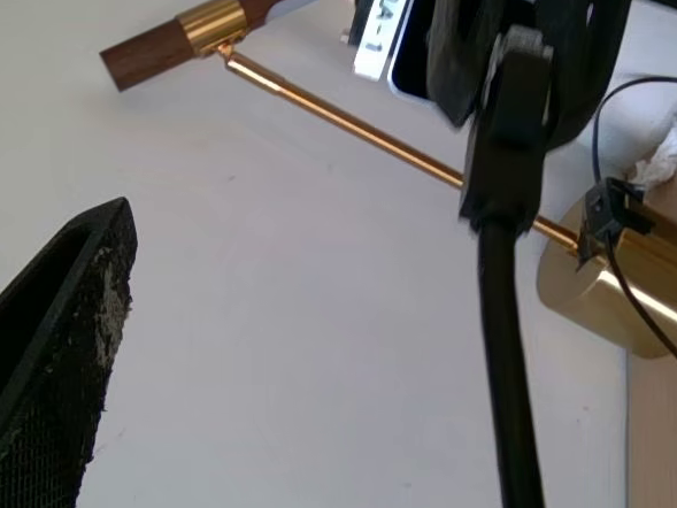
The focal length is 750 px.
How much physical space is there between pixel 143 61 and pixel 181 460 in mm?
308

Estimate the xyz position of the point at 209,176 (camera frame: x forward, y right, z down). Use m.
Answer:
(0.611, -0.105, -0.063)

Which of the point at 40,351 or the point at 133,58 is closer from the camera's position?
the point at 40,351

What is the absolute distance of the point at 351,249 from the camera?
2.041 ft

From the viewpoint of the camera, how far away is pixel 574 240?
2.073 ft

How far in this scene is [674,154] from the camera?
0.743m

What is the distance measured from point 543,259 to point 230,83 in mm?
326

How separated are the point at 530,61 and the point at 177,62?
0.502 meters

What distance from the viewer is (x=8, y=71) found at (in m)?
0.573

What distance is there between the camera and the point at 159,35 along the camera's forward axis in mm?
585

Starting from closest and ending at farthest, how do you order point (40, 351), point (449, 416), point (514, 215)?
point (40, 351), point (514, 215), point (449, 416)

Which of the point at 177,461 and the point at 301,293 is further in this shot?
the point at 301,293

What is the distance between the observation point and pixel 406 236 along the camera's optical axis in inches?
25.85

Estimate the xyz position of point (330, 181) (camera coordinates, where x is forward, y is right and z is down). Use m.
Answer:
(0.662, -0.008, -0.065)

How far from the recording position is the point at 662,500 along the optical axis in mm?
543

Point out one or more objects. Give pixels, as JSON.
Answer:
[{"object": "ethernet cable", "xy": [505, 386]}]

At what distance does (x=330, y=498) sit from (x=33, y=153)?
0.322 m

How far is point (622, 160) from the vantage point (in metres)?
0.830
